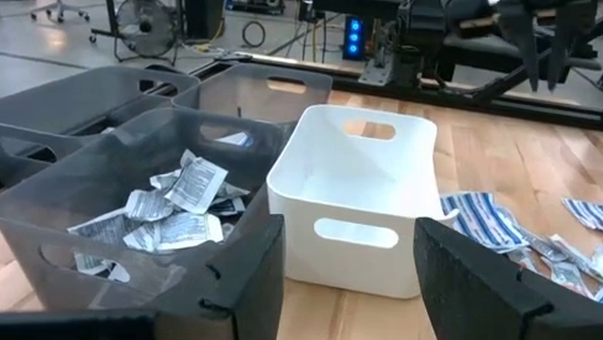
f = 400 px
**If the blue-striped white packet at (601, 216) were shoved to the left across the picture, would it head toward the middle or the edge?**
The middle

**Suppose the grey bin at (26, 134) and a cup placed at the exact middle of the image trade positions. Which way does the cup travel, left or right?**
Left

